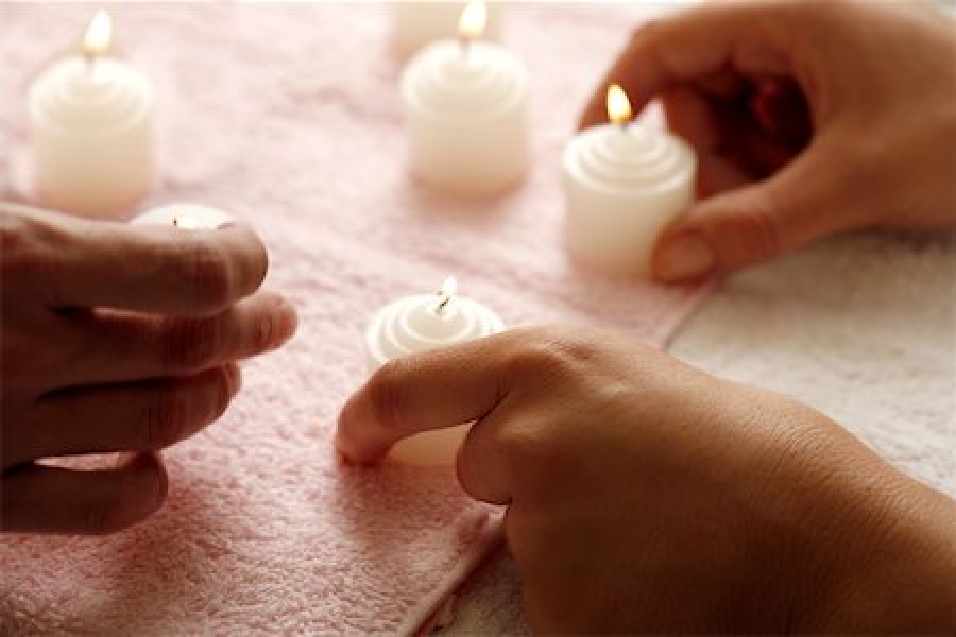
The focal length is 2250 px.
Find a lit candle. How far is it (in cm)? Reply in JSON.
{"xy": [92, 130], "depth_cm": 65.9}
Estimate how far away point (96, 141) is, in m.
0.66
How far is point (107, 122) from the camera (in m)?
0.66
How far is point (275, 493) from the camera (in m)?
0.58
